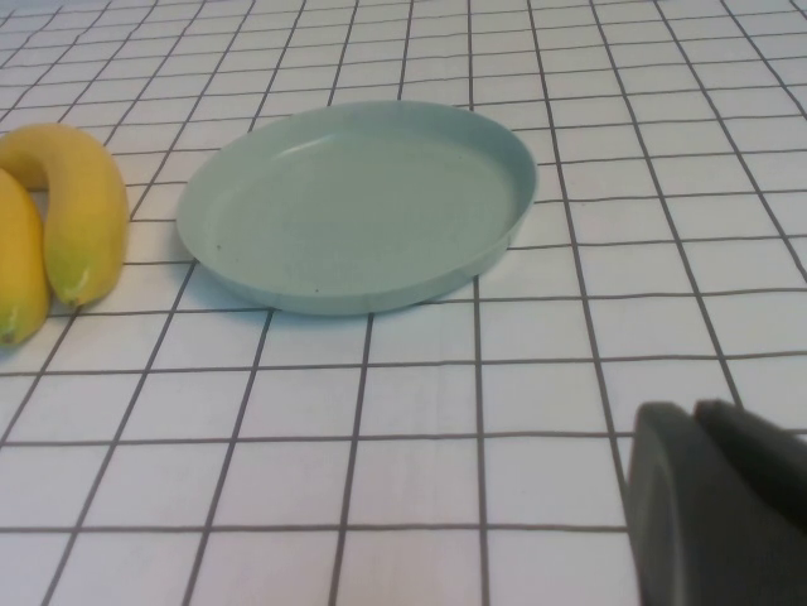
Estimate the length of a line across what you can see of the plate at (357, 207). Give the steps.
True span: about 18.4 cm
Edges: (178, 229), (535, 187)
Span in the image = sqrt((535 - 178)^2 + (229 - 187)^2) = 359 px
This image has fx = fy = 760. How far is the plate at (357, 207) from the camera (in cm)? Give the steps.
Depth = focal length * true span / span in the image = 760 * 18.4 / 359 = 39.0 cm
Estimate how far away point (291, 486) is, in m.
0.28
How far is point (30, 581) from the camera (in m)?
0.26
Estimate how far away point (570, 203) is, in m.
0.41
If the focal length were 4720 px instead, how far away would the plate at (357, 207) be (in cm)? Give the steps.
Depth = focal length * true span / span in the image = 4720 * 18.4 / 359 = 241.9 cm
